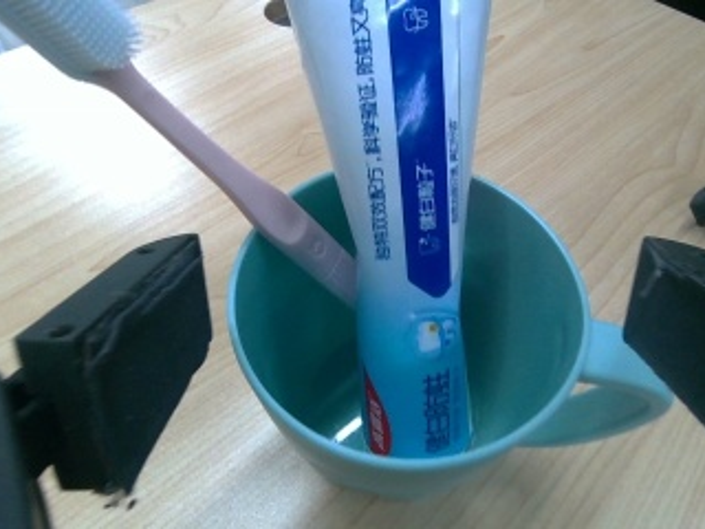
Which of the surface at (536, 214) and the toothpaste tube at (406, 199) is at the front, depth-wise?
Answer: toothpaste tube at (406, 199)
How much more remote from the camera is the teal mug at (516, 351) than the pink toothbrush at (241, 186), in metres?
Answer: 0.037
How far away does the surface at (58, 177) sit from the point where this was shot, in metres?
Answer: 0.278
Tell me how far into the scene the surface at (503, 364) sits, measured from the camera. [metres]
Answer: 0.158
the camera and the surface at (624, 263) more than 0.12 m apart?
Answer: yes
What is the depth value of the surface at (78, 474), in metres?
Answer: 0.067
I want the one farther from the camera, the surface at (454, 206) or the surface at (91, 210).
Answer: surface at (91, 210)
